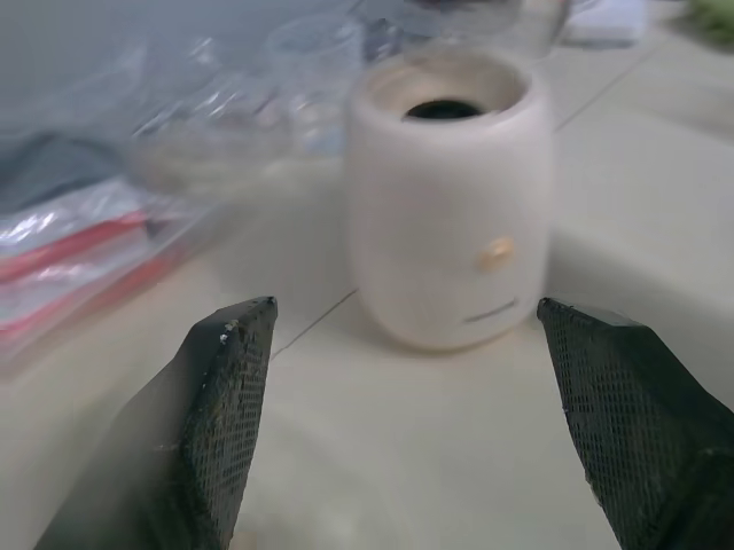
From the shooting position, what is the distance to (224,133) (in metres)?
0.441

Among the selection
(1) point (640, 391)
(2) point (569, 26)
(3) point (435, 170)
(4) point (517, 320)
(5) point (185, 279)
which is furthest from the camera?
(2) point (569, 26)

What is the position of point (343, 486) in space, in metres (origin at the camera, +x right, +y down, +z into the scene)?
(-0.012, 0.114, 0.245)

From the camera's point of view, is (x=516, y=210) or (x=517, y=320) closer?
(x=516, y=210)

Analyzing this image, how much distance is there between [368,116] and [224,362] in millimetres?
183

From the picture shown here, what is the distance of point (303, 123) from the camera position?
1.542 feet

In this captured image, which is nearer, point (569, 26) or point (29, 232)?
point (29, 232)

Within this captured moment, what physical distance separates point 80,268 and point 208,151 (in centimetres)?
16.3

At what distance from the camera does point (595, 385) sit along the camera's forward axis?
0.078 m

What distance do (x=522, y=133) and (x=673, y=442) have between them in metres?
0.178

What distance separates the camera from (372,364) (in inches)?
11.73

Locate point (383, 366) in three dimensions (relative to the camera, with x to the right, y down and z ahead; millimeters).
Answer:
(11, 59, 296)

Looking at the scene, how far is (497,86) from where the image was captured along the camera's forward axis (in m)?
0.247

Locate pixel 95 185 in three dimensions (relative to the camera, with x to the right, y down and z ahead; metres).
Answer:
(-0.226, -0.076, 0.377)

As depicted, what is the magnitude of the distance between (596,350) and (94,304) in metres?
0.364

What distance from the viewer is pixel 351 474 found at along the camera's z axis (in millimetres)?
248

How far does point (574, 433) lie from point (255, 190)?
1.295 ft

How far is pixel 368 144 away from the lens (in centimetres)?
22.5

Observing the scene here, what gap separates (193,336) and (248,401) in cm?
1.5

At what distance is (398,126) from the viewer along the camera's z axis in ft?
0.701

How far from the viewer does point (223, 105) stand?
0.455 meters

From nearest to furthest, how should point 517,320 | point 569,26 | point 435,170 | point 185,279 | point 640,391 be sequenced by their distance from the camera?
point 640,391
point 435,170
point 517,320
point 185,279
point 569,26

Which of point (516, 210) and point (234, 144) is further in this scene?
point (234, 144)
